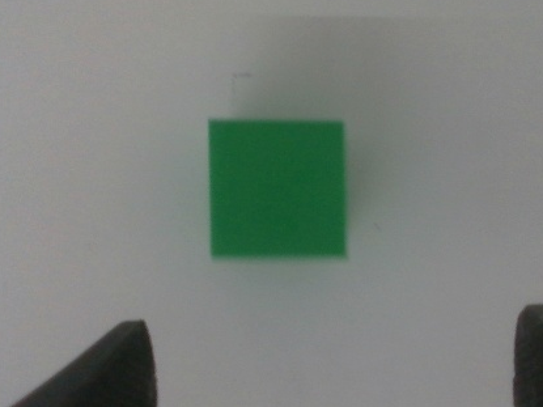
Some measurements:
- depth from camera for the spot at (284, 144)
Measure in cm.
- roughly 21.6 centimeters
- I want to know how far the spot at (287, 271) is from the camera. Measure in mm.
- roughly 262 millimeters
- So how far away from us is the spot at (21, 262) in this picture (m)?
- roughly 0.269 meters
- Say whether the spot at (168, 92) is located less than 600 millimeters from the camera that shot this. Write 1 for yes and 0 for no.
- 1
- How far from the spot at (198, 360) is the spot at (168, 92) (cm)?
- roughly 11.8 centimeters
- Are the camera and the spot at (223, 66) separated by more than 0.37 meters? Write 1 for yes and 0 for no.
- 0
